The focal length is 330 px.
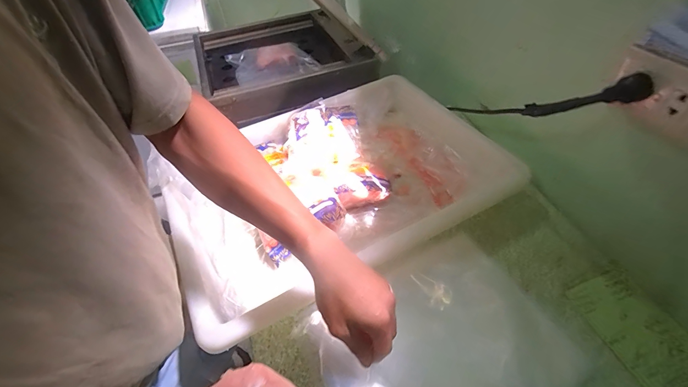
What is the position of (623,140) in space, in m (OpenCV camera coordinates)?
(0.411, -0.078, 0.484)

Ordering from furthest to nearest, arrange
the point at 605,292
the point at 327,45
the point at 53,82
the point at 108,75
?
the point at 327,45 > the point at 605,292 > the point at 108,75 > the point at 53,82

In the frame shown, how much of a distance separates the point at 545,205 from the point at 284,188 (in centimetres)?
50.5

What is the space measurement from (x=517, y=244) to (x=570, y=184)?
6.38 inches

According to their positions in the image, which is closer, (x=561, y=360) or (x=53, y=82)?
(x=53, y=82)

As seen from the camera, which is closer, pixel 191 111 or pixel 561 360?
pixel 191 111

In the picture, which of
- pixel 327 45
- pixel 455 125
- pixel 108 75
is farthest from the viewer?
pixel 327 45

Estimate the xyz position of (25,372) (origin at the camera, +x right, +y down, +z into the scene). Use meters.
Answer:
(-0.213, 0.120, 0.220)

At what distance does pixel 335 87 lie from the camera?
0.957 metres

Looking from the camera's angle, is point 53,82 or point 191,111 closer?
point 53,82

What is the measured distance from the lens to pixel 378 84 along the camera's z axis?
30.63 inches

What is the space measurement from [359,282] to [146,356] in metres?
0.219

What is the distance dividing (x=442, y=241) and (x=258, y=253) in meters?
0.320

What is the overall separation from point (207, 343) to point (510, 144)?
0.651 metres

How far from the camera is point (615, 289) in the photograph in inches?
19.92

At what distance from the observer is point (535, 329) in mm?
463

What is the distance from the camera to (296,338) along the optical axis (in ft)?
1.563

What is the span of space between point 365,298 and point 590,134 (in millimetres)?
462

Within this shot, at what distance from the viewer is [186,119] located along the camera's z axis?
34.3 cm

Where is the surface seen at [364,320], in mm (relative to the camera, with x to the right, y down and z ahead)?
(21, 130, 336)

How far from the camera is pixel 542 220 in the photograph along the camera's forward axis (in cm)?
58.8

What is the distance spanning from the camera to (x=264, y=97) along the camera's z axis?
974mm

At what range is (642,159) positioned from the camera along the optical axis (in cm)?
47.6
